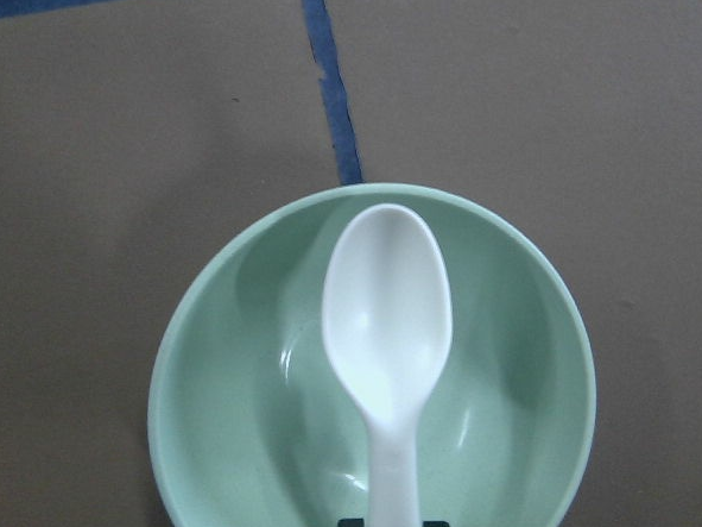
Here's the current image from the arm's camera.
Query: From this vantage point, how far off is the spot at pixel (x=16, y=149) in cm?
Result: 19.8 cm.
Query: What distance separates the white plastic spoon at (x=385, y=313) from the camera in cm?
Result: I'd estimate 15.5 cm.
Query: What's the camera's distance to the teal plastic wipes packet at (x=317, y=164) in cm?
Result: I can't tell, because I don't see any teal plastic wipes packet.
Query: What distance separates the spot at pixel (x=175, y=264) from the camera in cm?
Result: It's roughly 20.8 cm from the lens.
